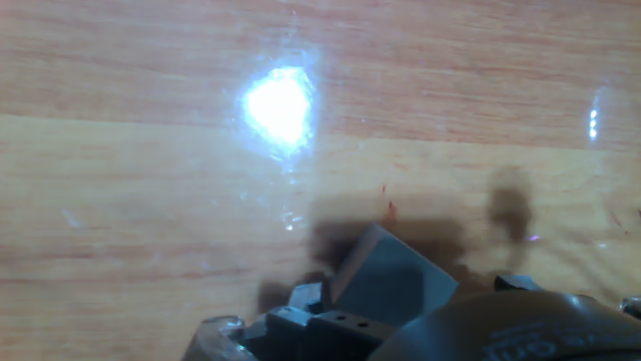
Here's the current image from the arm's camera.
Operator: Could you check which is nearer to the camera, the block at pixel x=389, y=273 or the surface at x=468, y=236?
Robot: The block at pixel x=389, y=273 is closer.
Operator: Which one is closer to the lens, the surface at x=368, y=259 or the surface at x=122, y=305, in this image?
Robot: The surface at x=368, y=259 is the nearer one.
Operator: Find the depth of the surface at x=460, y=159.
Robot: Estimated at 29.0 centimetres.
Operator: camera to the surface at x=410, y=198 distance pls
Robot: Estimated at 28.9 centimetres.
